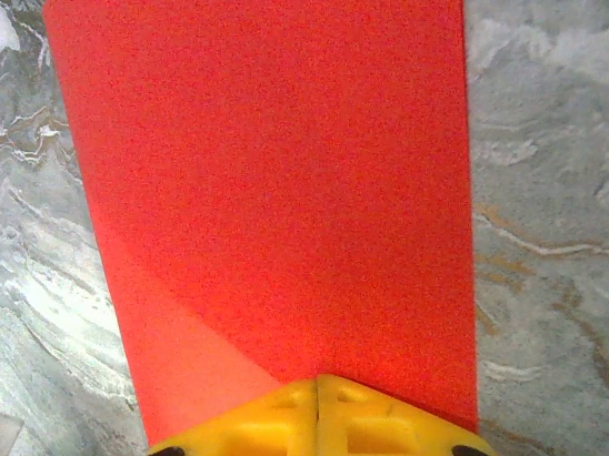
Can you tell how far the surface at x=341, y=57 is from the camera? 75 mm
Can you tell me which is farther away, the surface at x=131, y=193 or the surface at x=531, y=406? the surface at x=131, y=193
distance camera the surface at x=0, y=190 163 mm
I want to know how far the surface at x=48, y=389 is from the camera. 177 mm
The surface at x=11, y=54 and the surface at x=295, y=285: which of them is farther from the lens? the surface at x=11, y=54
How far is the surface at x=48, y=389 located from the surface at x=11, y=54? 128 mm
